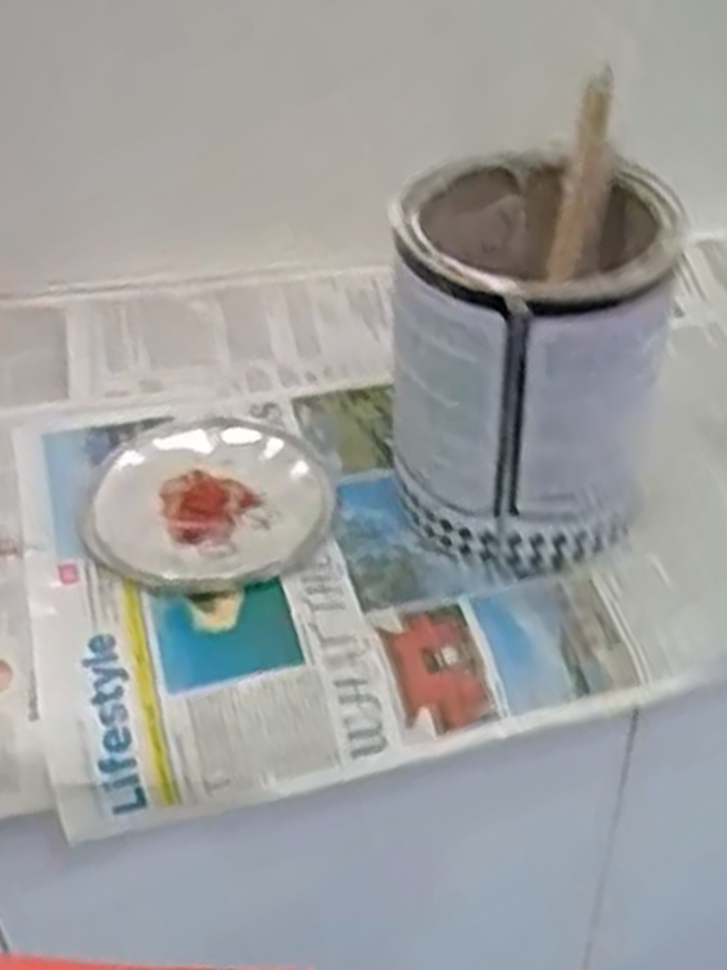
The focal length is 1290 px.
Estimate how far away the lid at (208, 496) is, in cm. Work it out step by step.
Opposite edges: (83, 506), (336, 506)
Physical size ≈ 16.3 cm
Size in pixels = 336 - 83 = 253 px
Depth = focal length * physical size / size in pixels = 1290 * 16.3 / 253 = 83.1 cm
